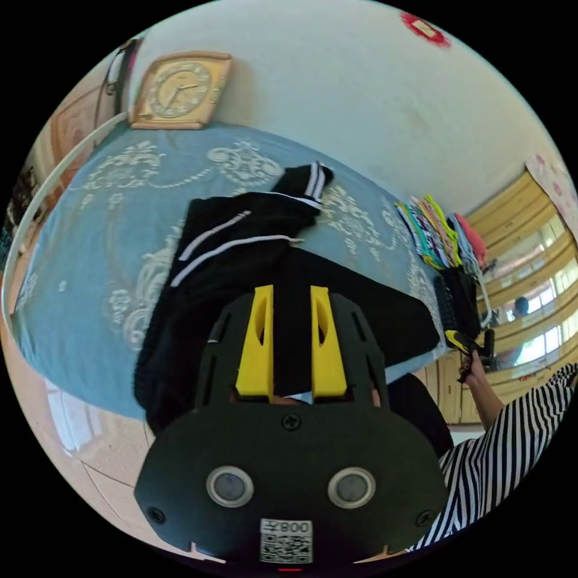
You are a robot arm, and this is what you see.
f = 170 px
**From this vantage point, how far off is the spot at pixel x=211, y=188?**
About 31.4 cm

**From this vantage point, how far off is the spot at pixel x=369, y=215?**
About 57.8 cm

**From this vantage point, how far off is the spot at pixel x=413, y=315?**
About 45.3 cm

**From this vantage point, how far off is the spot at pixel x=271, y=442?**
About 4.1 cm

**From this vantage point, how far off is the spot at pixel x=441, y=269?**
About 70.6 cm

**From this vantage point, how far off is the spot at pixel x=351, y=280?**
About 38.3 cm

